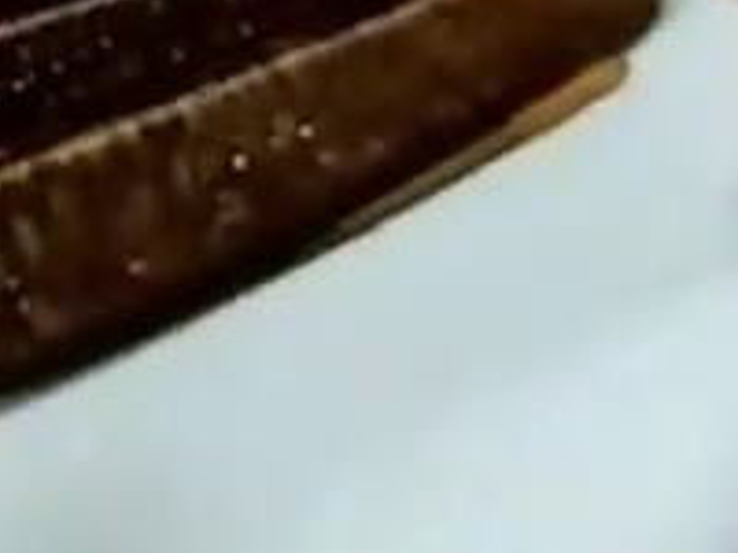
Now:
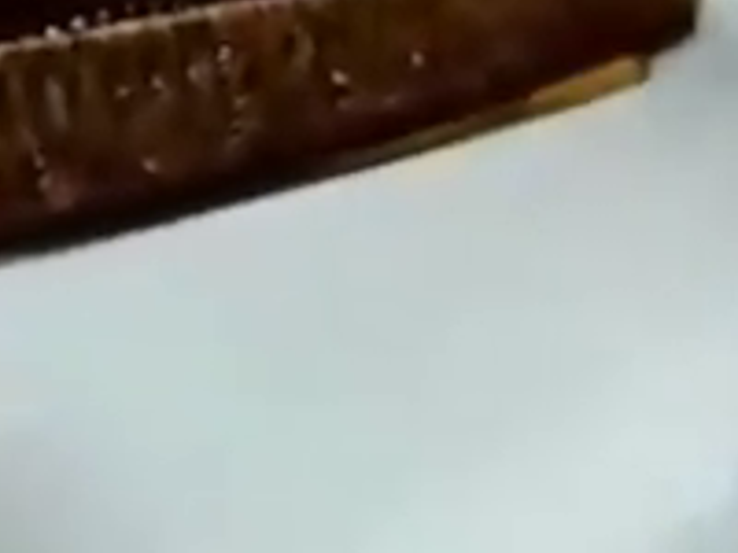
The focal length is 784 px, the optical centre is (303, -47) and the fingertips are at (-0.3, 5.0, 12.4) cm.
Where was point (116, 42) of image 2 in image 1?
[81, 162]
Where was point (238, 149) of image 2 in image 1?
[228, 236]
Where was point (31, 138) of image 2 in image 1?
[7, 276]
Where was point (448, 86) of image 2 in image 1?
[432, 121]
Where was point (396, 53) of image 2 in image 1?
[379, 107]
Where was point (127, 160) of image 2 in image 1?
[111, 264]
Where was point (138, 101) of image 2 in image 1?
[115, 209]
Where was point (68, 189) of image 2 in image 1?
[53, 312]
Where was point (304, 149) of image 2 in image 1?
[297, 222]
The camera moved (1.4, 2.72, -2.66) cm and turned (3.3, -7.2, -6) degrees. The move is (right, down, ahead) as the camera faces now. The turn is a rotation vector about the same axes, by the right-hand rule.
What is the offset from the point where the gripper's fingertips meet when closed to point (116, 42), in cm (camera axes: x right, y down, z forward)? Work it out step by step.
Same point in image 1: (81, 162)
Lens distortion: large, but it mostly cancels out here
Without the rotation = (81, 162) rotated by (-3.3, 7.2, 6) degrees = (159, 185)
Shift in y = 185 - 42 = 143 px
Pixels from centre = 185 - (-47) = 232 px
Depth = (focal length · move down - pixels from centre · move ahead) / shift = (784 · 2.72 - 232 · (-2.66)) / 143 = (2132.48 - (-617.12)) / 143 = 2749.6 / 143 = 19.2 cm
Right of the camera = (x - centre x) · depth / focal length = (116 - 303) · 19.2 / 784 = -4.6 cm
Down from the camera = (y - centre y) · depth / focal length = (42 - (-47)) · 19.2 / 784 = 2.2 cm
Offset = (right, down, depth) - fingertips = (-4.6, 2.2, 19.2) - (-0.3, 5.0, 12.4) = (-4.3, -2.8, 6.8) cm
Would the fingertips close on that exact spot? no
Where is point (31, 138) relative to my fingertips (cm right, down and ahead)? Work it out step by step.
Same point in image 1: (7, 276)
Lens distortion: too large to triangulate
Depth ≈ 17.9 cm
Right of the camera ≈ -6.6 cm
Down from the camera ≈ 4.5 cm
Offset = (right, down, depth) - fingertips = (-6.6, 4.5, 17.9) - (-0.3, 5.0, 12.4) = (-6.3, -0.5, 5.5) cm
Would the fingertips close on that exact spot? no
